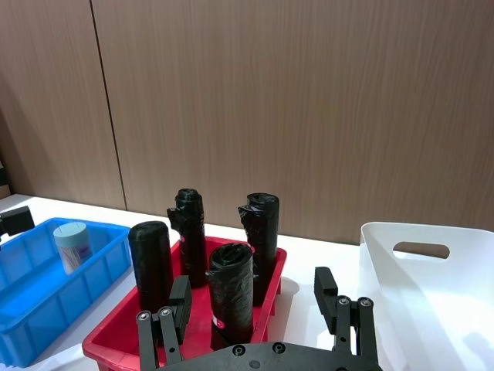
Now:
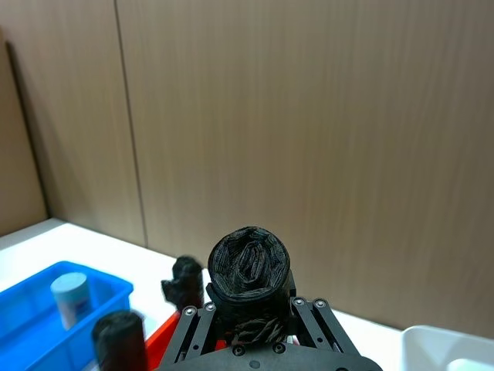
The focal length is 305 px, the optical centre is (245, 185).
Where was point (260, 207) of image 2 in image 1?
[237, 156]
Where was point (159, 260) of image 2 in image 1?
[142, 218]
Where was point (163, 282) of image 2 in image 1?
[169, 210]
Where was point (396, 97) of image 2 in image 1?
[347, 52]
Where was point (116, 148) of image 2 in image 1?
[91, 113]
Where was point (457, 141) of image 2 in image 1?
[392, 86]
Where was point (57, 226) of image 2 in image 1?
[25, 199]
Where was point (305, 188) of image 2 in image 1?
[276, 134]
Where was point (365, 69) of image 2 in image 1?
[322, 29]
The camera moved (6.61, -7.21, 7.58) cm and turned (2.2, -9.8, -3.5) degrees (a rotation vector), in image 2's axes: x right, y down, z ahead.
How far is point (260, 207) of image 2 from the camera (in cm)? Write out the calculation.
Match in image 1: (237, 156)
Lens distortion: small
With the camera's turn undone = (237, 156) rotated by (-2.2, 9.8, 3.5) degrees = (291, 169)
Shift in y = 169 - 207 = -38 px
Pixels from centre = 169 - 185 = -16 px
Depth = (focal length * move down - pixels from centre * move ahead) / shift = (305 * (-7.21) - (-16) * 7.58) / (-38) = (-2199.05 - (-121.28)) / (-38) = -2077.77 / (-38) = 54.7 cm
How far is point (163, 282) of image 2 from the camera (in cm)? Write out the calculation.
Match in image 1: (169, 210)
Lens distortion: small
With the camera's turn undone = (169, 210) rotated by (-2.2, 9.8, 3.5) degrees = (221, 218)
Shift in y = 218 - 282 = -64 px
Pixels from centre = 218 - 185 = 33 px
Depth = (focal length * move down - pixels from centre * move ahead) / shift = (305 * (-7.21) - 33 * 7.58) / (-64) = (-2199.05 - 250.14) / (-64) = -2449.19 / (-64) = 38.3 cm
